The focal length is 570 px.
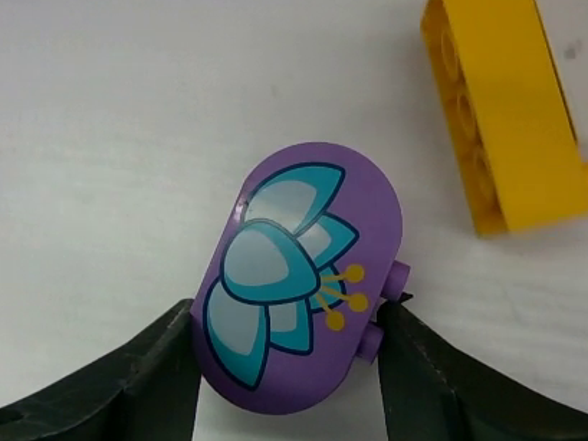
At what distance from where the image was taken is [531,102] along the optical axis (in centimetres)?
12.7

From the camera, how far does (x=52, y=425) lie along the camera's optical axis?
0.07m

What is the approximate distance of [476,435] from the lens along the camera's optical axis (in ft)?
0.21

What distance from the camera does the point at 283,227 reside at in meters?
0.13

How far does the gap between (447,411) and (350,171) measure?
0.06m

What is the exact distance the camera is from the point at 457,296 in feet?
0.51

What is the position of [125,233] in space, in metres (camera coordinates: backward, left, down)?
(-0.164, 0.049, 0.004)

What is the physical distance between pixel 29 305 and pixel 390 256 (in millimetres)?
108

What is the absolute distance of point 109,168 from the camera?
16.6 cm

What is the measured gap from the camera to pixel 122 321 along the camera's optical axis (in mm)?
161

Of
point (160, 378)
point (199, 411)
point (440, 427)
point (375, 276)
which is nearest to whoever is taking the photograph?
point (440, 427)

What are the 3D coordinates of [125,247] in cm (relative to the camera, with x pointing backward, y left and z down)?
(-16.3, 4.9, 0.8)

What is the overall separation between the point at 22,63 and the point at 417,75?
0.387ft

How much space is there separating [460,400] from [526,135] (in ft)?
0.23

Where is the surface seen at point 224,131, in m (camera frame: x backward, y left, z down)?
(-0.164, 0.020, -0.026)

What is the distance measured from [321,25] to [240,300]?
8.6 cm

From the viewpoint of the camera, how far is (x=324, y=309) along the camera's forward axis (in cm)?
12.3

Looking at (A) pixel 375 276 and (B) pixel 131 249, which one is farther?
(B) pixel 131 249

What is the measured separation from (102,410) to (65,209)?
0.10 meters

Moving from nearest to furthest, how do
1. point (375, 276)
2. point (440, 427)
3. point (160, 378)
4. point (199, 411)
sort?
point (440, 427) < point (160, 378) < point (375, 276) < point (199, 411)

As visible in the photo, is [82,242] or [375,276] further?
[82,242]

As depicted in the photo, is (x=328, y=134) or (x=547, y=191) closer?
(x=547, y=191)

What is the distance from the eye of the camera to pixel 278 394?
12.2 centimetres
